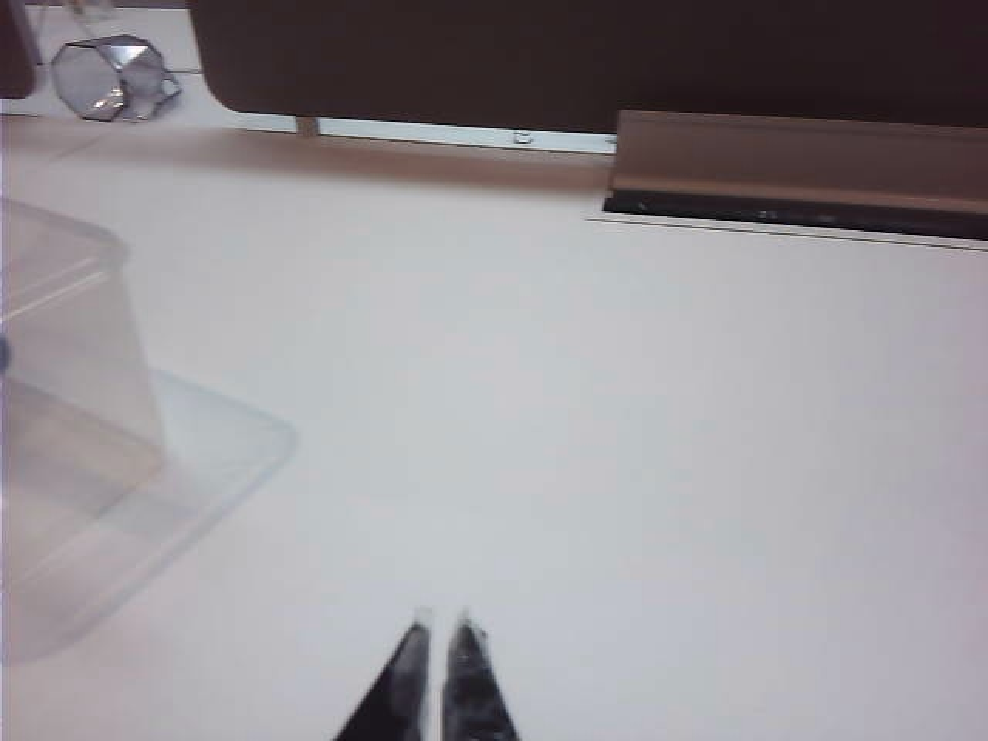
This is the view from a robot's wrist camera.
- What is the projected distance from the fingertips to the box seen at [70, 355] along the approach direction? Give it in inches. Round it. Answer in JSON.
- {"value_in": 6}
- For alignment with the box seen at [70, 355], would you move the gripper left or right? Answer in JSON.
- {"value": "left"}
